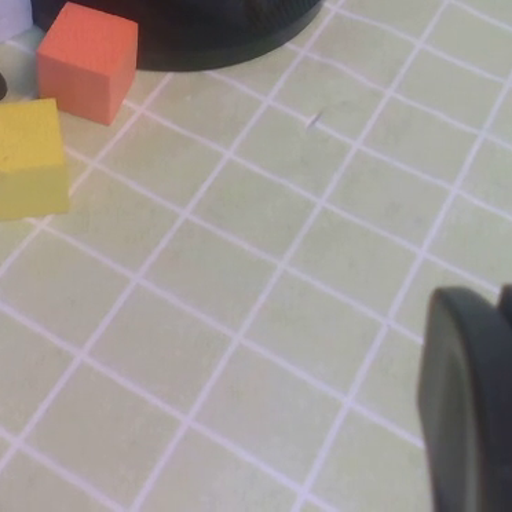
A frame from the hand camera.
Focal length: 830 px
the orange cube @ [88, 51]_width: 1.9 inches
